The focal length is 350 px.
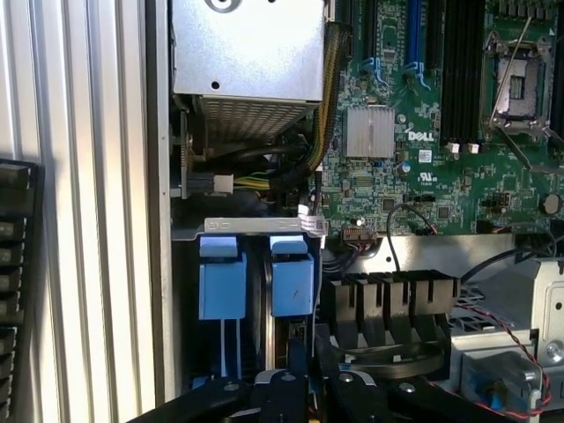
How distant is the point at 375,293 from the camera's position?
0.784 ft

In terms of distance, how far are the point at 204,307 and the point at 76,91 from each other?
0.229m

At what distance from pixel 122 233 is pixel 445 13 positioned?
1.130 ft

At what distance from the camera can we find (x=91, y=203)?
0.944 ft

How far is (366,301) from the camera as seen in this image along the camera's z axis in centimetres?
23.8

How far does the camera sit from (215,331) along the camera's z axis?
184 mm

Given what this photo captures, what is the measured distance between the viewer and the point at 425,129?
31.4 cm

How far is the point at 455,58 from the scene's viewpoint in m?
0.311

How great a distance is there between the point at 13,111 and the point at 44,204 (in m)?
0.076

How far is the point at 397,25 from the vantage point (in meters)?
0.300

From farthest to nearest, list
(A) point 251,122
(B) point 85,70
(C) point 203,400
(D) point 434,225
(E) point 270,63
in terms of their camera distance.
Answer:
(D) point 434,225
(B) point 85,70
(A) point 251,122
(E) point 270,63
(C) point 203,400

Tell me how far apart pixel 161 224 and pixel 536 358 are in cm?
29.6

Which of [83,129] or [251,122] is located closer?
[251,122]

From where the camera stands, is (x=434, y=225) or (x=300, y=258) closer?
(x=300, y=258)

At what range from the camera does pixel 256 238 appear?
0.170 m

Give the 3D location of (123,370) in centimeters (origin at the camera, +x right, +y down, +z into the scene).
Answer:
(-14.2, 13.9, 30.9)

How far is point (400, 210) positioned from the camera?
1.040ft

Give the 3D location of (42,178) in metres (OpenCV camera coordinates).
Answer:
(-0.188, -0.029, 0.270)

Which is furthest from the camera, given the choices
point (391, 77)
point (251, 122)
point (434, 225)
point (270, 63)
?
point (434, 225)

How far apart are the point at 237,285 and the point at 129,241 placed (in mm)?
179

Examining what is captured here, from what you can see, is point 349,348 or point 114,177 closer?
point 349,348

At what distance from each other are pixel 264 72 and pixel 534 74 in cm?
32.2

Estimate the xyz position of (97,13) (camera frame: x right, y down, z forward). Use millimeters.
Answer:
(-148, -162, 276)
